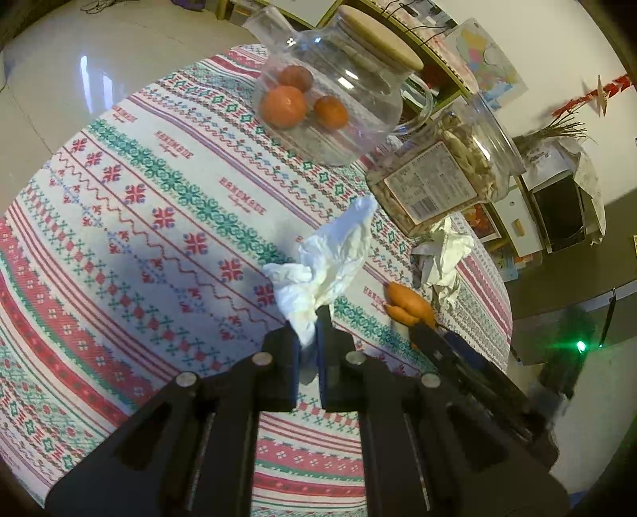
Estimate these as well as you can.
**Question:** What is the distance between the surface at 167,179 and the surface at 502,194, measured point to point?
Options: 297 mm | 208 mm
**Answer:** 297 mm

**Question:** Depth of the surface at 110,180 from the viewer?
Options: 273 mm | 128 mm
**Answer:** 128 mm

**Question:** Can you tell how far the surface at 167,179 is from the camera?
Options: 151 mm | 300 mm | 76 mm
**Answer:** 151 mm

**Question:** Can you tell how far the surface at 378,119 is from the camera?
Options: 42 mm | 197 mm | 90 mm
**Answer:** 197 mm

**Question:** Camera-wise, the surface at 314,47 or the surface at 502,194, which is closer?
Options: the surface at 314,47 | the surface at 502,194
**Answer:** the surface at 314,47

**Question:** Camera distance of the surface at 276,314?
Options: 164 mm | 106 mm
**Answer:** 164 mm

